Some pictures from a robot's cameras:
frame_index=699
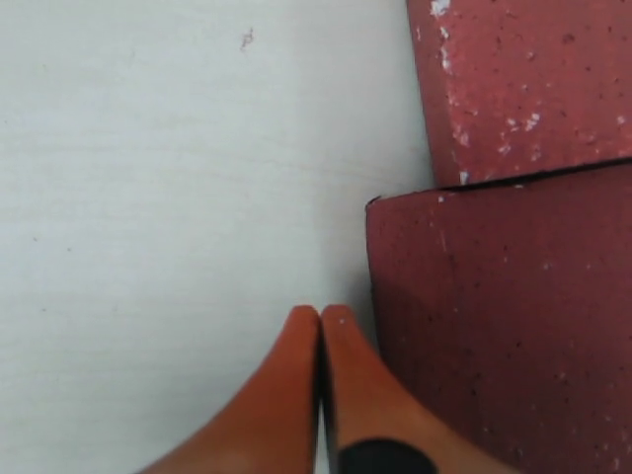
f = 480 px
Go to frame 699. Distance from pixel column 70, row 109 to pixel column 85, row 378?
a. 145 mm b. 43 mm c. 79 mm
c
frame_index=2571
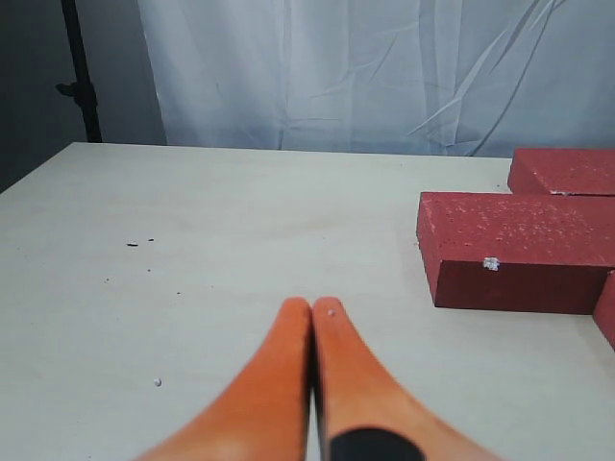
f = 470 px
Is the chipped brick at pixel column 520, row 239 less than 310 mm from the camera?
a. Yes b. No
b
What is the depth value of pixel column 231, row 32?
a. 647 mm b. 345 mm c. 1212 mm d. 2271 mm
a
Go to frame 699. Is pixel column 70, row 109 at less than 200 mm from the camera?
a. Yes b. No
a
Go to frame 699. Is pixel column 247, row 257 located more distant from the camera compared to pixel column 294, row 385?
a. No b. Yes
b
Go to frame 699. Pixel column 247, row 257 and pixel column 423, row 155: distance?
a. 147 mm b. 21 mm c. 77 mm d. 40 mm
c
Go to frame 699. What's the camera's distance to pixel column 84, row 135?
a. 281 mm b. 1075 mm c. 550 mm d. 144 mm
d
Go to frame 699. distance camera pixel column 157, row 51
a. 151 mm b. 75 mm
a
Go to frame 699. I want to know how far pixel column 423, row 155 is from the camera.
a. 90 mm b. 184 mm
b
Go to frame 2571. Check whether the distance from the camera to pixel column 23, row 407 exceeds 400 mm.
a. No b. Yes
a
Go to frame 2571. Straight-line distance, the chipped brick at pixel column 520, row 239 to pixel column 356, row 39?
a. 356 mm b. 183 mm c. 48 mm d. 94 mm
a
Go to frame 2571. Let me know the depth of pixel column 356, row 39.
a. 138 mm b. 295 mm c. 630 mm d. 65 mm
c
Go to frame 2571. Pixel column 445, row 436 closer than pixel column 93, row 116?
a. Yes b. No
a
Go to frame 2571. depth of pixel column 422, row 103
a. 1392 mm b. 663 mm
b
